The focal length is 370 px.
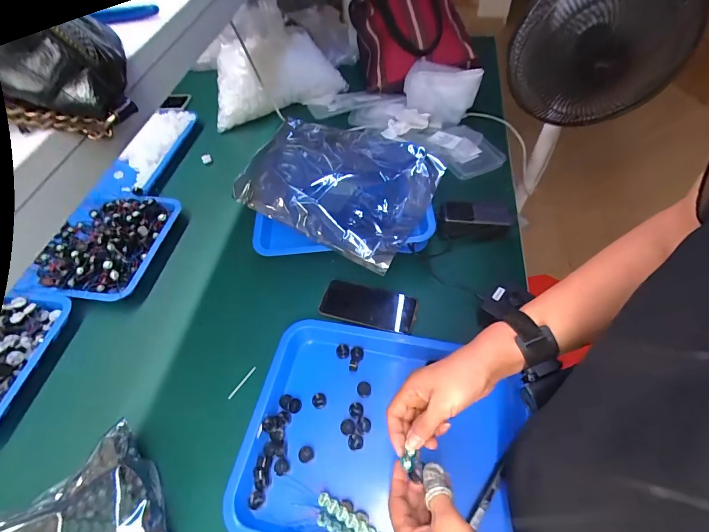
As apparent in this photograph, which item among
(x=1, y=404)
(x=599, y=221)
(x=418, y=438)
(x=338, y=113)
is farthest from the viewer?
(x=599, y=221)

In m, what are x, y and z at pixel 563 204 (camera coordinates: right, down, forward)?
(0.897, -0.262, 1.569)

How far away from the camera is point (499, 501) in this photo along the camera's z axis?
0.451 meters

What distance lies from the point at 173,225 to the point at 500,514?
0.751m

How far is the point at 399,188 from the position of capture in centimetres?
67.9

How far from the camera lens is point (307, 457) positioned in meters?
0.502

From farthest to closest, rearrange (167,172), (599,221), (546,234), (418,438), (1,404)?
1. (599,221)
2. (546,234)
3. (167,172)
4. (1,404)
5. (418,438)

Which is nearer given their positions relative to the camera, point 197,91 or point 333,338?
point 333,338

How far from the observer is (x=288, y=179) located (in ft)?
2.383

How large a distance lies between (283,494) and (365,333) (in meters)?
0.245

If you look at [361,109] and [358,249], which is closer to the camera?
[358,249]

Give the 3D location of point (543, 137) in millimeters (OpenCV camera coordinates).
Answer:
(480, -327, 932)

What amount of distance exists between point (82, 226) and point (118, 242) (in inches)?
5.88

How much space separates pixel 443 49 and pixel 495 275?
1.793 feet

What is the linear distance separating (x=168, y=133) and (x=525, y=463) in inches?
36.02

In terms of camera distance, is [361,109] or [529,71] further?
[361,109]

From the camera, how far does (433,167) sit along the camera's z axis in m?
0.684

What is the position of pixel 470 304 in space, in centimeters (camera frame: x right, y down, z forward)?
(19.6, 6.5, 62.0)

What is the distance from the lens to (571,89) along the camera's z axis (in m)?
0.687

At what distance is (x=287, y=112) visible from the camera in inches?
34.97

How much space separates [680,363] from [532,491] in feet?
0.629

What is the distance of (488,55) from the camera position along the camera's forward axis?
90.9 centimetres

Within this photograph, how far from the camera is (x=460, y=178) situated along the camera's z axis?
0.793 m
